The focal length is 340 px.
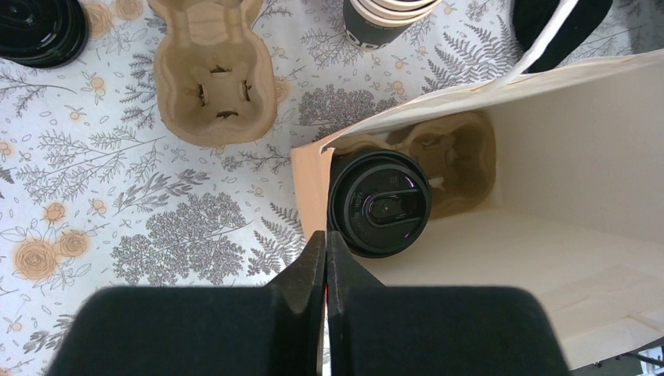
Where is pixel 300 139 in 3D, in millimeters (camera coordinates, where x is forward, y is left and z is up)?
(387, 38, 60)

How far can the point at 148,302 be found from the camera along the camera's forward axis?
0.03 meters

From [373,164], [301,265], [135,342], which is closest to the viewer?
[135,342]

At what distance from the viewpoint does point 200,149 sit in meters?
0.38

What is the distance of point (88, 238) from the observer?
36.8 centimetres

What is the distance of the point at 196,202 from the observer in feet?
1.24

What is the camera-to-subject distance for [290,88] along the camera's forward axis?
382 millimetres

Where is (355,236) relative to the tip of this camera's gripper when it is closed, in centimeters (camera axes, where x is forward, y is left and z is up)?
(11.1, -1.9, -1.6)

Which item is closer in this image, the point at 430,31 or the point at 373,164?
the point at 373,164

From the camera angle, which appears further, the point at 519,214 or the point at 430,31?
the point at 430,31

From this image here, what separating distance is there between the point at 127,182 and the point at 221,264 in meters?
0.14

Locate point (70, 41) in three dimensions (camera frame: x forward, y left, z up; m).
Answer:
(0.328, 0.259, 0.148)

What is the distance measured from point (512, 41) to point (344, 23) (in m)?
0.21

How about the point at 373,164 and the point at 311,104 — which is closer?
the point at 373,164

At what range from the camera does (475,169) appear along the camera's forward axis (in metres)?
0.38

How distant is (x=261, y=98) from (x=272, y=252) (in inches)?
6.96

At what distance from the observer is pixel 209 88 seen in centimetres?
34.2

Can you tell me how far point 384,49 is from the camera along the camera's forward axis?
1.285ft

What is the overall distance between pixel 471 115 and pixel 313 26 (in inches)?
8.01

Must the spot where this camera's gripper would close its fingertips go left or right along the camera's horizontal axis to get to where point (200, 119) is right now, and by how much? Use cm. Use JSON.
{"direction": "left", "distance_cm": 12.8}

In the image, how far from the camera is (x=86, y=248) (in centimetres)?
36.9

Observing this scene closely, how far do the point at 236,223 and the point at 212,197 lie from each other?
0.131 feet

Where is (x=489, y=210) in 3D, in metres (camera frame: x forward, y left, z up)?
(0.376, -0.175, -0.021)

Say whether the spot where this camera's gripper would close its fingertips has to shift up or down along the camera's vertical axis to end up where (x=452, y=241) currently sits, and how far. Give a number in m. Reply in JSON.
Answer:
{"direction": "down", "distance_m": 0.030}

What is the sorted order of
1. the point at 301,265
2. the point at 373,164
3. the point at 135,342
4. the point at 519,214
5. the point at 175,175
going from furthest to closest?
1. the point at 175,175
2. the point at 519,214
3. the point at 373,164
4. the point at 301,265
5. the point at 135,342

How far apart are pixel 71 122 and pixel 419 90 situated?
389 millimetres

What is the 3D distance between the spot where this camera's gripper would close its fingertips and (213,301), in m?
0.12
